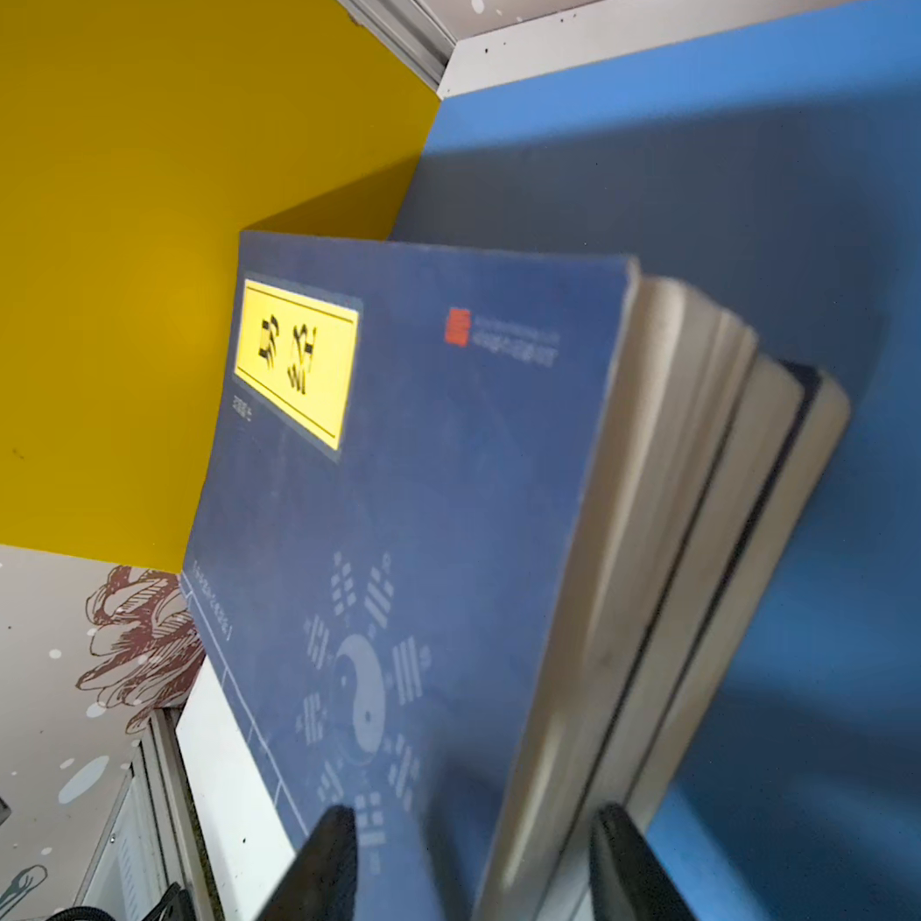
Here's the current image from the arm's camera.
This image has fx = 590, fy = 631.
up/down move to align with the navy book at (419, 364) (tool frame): up 0.060 m
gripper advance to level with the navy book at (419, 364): 0.043 m
